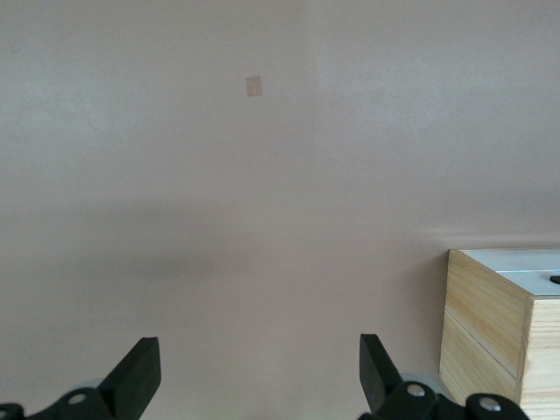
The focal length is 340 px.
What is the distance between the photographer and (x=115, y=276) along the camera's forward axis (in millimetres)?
600

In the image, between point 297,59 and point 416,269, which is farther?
point 416,269

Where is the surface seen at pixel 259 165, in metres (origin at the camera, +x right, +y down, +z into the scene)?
(-0.039, -0.079, 0.563)

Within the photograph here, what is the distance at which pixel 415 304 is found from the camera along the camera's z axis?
0.623 m

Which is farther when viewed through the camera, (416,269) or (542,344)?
(416,269)

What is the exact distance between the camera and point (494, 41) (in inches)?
20.71

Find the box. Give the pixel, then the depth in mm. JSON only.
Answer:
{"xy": [499, 328], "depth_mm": 465}

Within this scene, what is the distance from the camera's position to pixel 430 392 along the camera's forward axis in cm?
10.3

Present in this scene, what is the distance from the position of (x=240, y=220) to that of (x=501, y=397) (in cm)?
50.6

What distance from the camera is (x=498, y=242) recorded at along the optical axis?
59.9cm

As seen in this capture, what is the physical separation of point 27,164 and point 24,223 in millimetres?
102

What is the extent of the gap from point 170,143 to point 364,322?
467 millimetres

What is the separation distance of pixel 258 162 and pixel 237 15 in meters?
0.225

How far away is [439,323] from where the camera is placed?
0.630m

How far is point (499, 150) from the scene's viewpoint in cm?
56.3

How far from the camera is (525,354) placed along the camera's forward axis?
415mm

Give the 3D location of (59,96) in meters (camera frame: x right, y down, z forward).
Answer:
(-0.355, -0.186, 0.533)

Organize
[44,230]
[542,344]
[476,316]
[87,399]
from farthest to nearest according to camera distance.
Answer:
[44,230]
[476,316]
[542,344]
[87,399]
